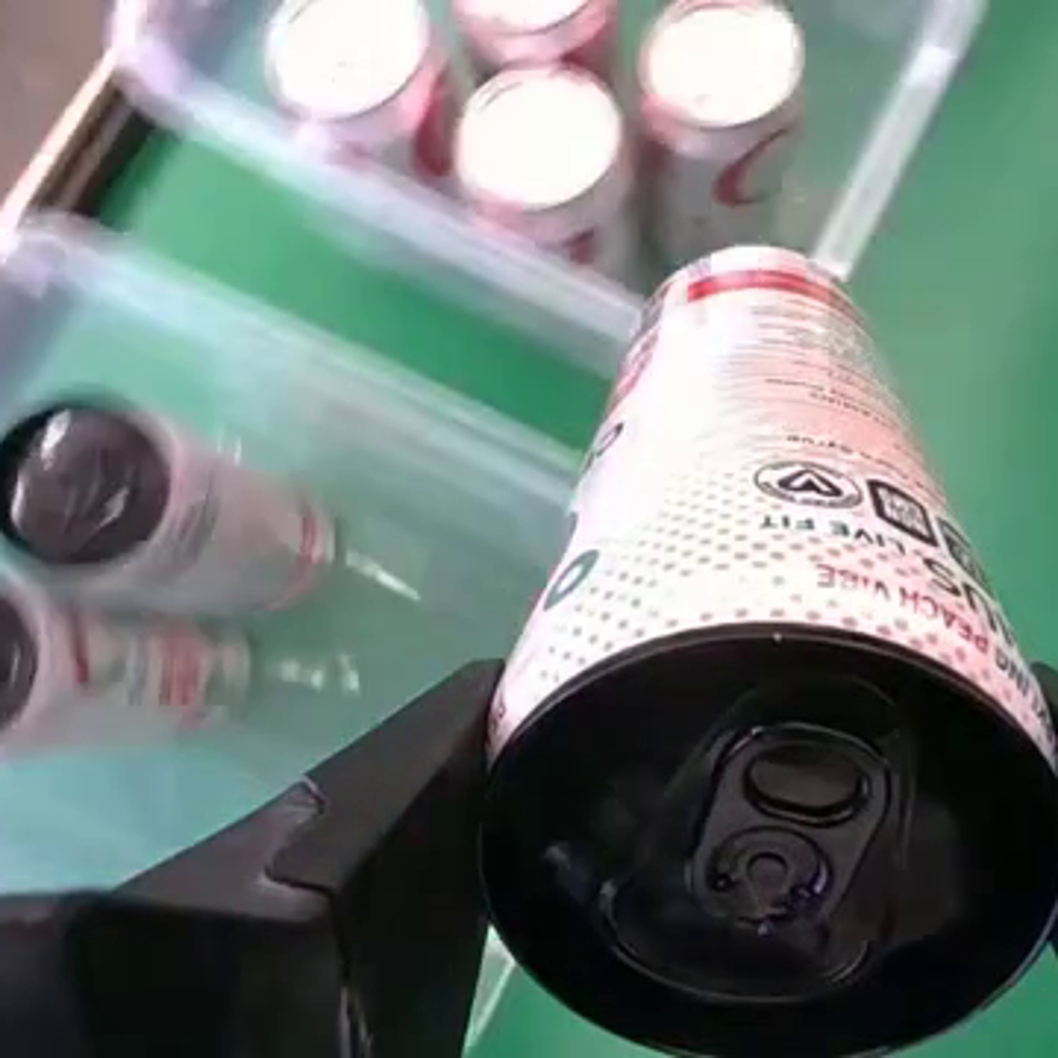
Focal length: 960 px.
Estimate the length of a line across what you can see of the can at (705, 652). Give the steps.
True size ≈ 5.0 cm
Opposite edges: (512, 652), (1021, 652)
Size in the image = 1021 - 512 = 509 px
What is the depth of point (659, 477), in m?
0.110
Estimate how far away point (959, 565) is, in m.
0.103
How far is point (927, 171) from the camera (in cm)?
47.2
